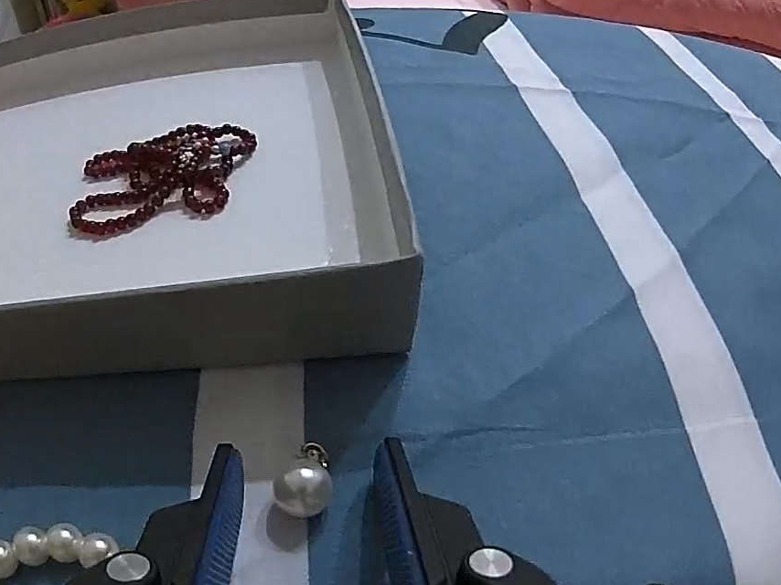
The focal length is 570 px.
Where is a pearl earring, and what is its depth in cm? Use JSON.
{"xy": [302, 493], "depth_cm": 12.1}
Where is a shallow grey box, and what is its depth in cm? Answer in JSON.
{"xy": [358, 307], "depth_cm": 13.3}
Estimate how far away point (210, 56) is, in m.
0.268
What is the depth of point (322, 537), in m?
0.120
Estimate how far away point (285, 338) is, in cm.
14.0
